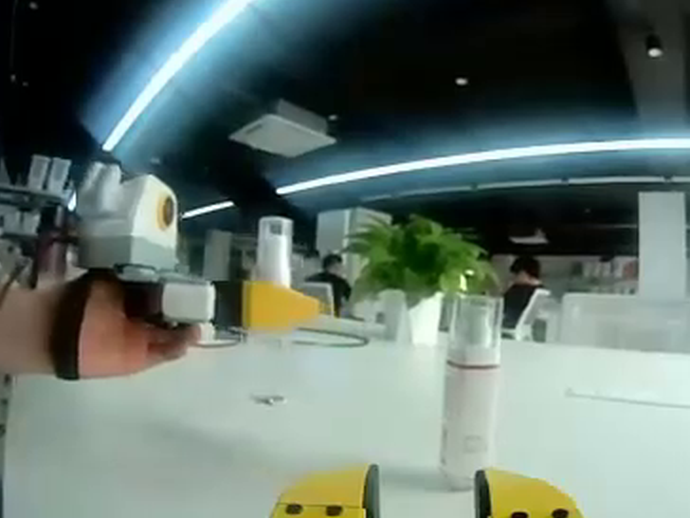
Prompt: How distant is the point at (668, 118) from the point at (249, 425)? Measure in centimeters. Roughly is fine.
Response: 393 cm

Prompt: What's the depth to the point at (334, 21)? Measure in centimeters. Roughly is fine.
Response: 261 cm

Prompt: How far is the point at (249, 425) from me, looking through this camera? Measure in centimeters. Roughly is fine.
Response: 32 cm

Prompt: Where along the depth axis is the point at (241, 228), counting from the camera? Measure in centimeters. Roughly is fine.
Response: 586 cm

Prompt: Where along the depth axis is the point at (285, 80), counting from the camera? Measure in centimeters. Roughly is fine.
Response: 341 cm

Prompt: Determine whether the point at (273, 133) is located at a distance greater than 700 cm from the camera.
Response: No

